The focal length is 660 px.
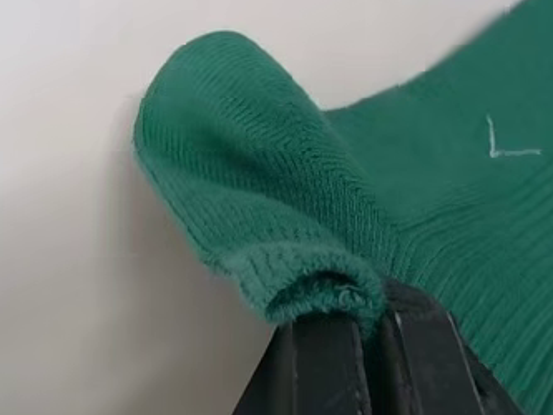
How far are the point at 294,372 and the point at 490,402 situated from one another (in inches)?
0.80

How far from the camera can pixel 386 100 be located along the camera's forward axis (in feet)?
0.475

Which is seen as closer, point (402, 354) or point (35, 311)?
point (402, 354)

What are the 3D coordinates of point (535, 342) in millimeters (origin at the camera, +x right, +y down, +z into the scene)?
(47, 24, 115)

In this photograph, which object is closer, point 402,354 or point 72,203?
point 402,354

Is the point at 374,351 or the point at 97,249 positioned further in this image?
the point at 97,249

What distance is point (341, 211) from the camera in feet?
0.373

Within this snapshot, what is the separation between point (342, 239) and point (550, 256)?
0.046 m

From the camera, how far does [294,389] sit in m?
0.064

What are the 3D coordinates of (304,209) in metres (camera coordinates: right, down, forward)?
(0.005, 0.000, 0.112)

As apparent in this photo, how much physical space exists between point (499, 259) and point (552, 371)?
2.3cm

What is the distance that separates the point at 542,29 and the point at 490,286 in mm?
80

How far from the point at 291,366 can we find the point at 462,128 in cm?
9.4

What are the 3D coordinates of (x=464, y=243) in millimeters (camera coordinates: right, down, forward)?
(36, 7, 124)

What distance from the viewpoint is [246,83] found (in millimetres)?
120

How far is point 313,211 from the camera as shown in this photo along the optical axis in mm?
112

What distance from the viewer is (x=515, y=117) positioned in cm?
15.0

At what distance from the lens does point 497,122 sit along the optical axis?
0.148 m

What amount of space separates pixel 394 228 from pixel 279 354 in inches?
2.20

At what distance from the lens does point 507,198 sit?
0.135m

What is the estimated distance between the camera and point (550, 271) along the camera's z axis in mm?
125
